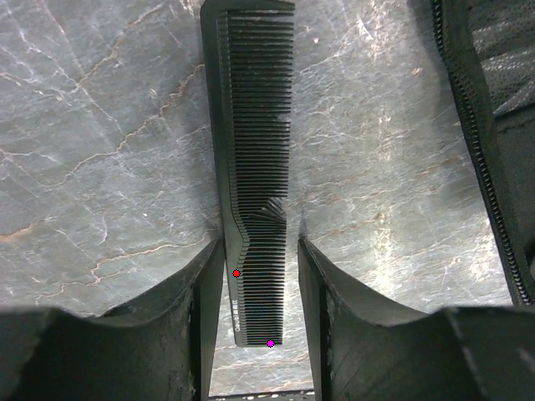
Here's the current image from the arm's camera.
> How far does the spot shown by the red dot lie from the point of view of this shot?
Approximately 158 mm.
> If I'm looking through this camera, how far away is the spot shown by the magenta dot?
Approximately 195 mm.
